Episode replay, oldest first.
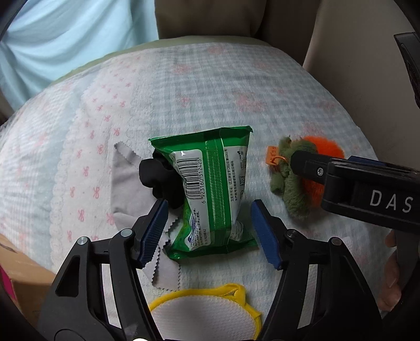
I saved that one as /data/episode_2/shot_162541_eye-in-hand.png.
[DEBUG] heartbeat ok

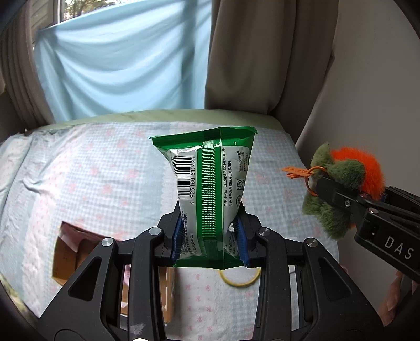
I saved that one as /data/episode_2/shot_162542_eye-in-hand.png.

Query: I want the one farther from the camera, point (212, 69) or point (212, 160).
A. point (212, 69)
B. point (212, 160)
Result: A.
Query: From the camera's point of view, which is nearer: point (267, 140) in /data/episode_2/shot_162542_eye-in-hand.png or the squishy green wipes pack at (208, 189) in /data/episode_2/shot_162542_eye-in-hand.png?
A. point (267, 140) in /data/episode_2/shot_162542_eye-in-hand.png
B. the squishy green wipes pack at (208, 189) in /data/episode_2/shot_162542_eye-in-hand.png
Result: B.
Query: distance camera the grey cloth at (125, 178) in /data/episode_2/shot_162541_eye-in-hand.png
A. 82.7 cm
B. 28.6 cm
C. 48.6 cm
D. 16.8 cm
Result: D.
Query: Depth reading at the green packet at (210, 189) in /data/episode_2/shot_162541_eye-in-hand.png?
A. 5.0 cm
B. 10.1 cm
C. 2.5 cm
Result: B.
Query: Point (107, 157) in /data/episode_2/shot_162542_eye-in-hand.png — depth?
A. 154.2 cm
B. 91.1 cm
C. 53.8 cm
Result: C.
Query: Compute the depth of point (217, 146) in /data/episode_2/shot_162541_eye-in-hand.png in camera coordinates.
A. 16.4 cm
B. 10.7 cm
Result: B.
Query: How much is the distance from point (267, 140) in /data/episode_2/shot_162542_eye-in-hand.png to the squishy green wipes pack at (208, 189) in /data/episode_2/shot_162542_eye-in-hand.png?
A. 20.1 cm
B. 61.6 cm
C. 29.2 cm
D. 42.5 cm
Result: B.
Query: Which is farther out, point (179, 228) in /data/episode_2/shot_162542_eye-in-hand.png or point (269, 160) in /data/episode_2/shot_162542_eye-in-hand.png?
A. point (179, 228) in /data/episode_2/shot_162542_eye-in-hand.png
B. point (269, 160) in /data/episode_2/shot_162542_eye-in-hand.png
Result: B.
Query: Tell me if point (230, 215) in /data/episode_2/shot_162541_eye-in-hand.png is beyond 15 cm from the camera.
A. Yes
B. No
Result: B.
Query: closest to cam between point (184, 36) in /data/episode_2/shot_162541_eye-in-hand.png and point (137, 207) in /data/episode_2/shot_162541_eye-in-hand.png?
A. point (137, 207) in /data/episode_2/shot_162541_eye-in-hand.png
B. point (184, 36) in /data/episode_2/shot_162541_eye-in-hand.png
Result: A.
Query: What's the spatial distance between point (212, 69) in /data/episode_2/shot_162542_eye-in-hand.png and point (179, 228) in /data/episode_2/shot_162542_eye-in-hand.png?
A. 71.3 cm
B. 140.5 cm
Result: A.
